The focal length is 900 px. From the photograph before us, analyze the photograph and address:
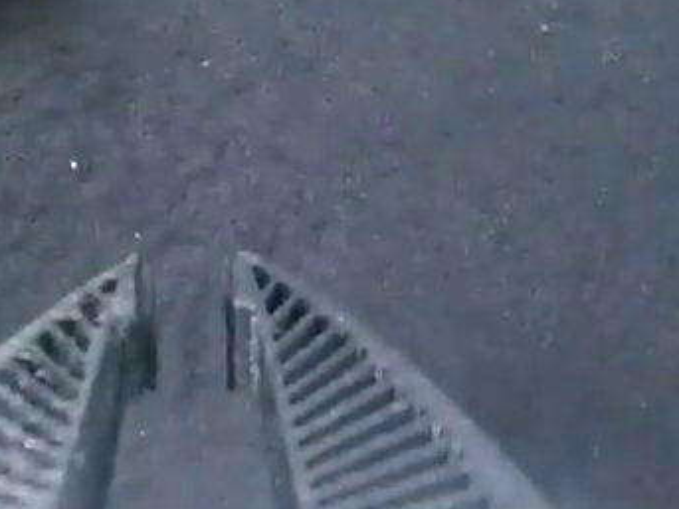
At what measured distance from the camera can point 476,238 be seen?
216mm

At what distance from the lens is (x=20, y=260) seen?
20.4 cm

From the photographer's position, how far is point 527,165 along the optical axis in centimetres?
22.5

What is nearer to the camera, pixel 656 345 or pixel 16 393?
pixel 16 393

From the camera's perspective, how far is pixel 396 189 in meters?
0.22

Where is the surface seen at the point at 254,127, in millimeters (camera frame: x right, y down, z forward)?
(-21, -32, 224)

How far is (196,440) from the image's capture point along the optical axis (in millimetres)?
191

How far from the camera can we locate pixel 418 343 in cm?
20.4

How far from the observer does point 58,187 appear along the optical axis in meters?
0.21

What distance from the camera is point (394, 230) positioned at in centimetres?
21.5

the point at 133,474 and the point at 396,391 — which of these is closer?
the point at 396,391

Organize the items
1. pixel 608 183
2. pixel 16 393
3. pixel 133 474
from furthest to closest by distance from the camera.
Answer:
pixel 608 183 → pixel 133 474 → pixel 16 393

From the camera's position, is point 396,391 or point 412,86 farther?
point 412,86

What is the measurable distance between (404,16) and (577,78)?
0.154ft

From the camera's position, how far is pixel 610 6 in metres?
0.25

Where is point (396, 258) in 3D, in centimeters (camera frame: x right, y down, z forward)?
(1.3, 0.1, 21.2)

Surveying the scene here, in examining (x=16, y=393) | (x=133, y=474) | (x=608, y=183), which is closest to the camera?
(x=16, y=393)

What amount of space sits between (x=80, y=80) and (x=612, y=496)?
156mm

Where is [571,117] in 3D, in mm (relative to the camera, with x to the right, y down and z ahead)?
(58, -35, 232)

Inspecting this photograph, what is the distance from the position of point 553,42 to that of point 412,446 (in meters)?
0.17

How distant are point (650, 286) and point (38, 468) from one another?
15.9cm

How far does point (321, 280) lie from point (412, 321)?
0.02 m

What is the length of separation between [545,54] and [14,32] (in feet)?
0.47
